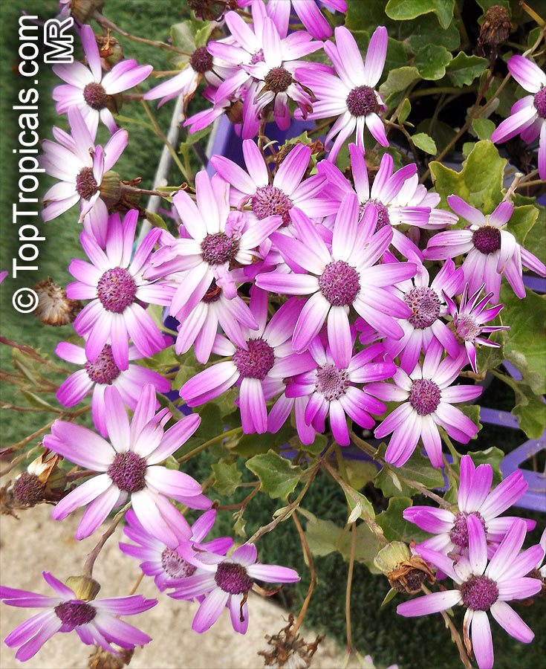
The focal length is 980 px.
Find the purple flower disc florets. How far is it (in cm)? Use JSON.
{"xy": [116, 289], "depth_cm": 31.0}
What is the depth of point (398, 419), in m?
0.309
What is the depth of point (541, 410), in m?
0.360
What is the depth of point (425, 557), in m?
0.285
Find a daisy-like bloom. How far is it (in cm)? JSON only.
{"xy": [340, 279], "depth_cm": 27.4}
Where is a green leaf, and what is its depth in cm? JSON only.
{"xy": [472, 179], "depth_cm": 35.1}
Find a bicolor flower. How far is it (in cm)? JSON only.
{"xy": [127, 465], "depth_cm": 29.1}
